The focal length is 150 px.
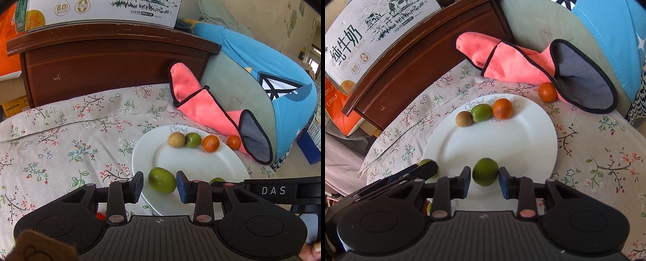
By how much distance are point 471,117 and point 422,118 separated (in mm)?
165

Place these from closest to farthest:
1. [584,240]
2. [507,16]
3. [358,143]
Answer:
[584,240] → [507,16] → [358,143]

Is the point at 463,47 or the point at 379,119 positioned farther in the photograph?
the point at 379,119

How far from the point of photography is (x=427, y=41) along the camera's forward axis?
0.864 feet

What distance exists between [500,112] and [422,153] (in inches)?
6.58

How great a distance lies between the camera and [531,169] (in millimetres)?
163

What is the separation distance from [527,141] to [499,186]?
68 millimetres

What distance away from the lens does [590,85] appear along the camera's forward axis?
0.17 meters

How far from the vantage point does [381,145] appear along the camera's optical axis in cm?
35.0

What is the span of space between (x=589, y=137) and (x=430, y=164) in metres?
0.20

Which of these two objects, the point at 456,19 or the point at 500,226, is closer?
the point at 500,226

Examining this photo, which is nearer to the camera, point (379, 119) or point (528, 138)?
point (528, 138)

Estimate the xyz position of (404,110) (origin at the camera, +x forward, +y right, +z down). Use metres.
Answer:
(0.332, -0.197, -0.061)

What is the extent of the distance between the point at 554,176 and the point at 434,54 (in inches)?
13.05

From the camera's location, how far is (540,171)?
6.08 inches

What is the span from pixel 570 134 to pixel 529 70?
12.5 centimetres

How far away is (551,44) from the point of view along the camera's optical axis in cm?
19.3

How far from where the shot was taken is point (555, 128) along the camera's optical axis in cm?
18.6

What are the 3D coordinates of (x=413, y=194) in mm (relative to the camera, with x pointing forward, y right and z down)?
(69, -37, 32)

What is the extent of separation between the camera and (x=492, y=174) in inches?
5.48

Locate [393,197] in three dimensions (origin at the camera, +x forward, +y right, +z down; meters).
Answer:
(0.067, -0.049, 0.034)

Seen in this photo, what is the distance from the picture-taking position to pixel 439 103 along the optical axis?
1.103 feet

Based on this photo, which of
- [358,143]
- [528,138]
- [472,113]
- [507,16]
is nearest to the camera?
[528,138]
